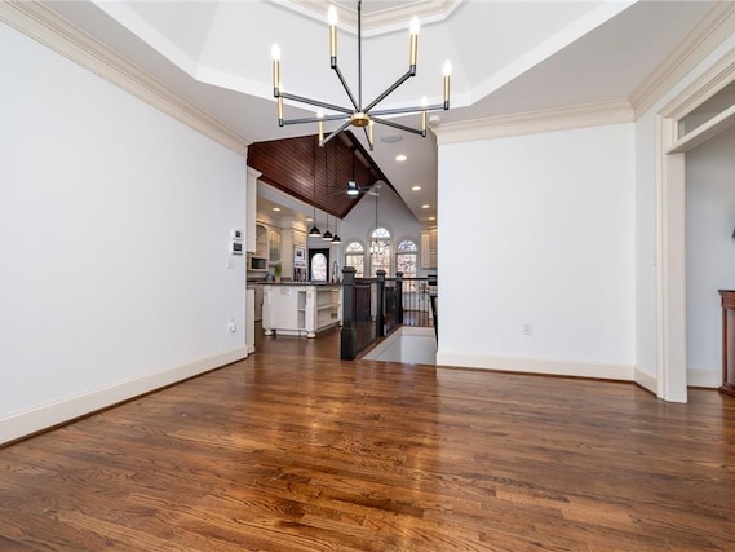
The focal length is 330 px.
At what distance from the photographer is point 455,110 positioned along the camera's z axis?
3.31 m

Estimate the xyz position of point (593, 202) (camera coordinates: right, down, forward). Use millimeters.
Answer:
(2274, -741, 3326)

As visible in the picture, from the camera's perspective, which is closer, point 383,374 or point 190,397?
point 190,397

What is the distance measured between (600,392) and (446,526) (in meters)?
2.38

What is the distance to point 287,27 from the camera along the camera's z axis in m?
2.79

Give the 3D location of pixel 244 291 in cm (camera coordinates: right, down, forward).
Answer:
(-159, 20, 419)

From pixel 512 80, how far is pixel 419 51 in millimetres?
870

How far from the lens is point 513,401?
106 inches

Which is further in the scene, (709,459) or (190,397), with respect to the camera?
(190,397)

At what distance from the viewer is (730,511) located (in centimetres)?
142

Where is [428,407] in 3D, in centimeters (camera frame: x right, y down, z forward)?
(47, 103, 255)

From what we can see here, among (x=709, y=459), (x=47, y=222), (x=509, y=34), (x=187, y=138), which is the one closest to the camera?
(x=709, y=459)

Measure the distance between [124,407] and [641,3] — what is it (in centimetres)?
451

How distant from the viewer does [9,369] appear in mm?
1957

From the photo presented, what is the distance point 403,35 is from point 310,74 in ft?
2.98

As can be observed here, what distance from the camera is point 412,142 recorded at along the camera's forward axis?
421cm

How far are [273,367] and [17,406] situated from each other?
6.72 feet

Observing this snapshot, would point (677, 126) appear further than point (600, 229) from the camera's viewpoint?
No

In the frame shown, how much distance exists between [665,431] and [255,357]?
3.97 m

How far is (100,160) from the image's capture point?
2.48 meters

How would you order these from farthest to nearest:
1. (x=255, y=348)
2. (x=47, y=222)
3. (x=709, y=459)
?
(x=255, y=348) → (x=47, y=222) → (x=709, y=459)

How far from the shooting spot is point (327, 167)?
6661mm

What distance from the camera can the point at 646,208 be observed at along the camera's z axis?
302 cm
